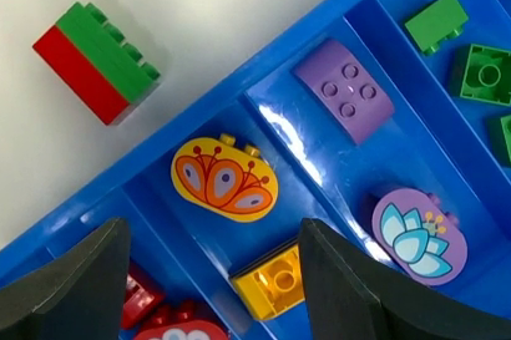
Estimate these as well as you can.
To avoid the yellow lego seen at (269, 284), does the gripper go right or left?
left
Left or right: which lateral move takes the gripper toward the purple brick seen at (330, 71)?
right
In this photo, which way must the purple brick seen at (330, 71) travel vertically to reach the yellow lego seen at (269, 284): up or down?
down
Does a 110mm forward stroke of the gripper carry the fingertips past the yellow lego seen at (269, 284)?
yes
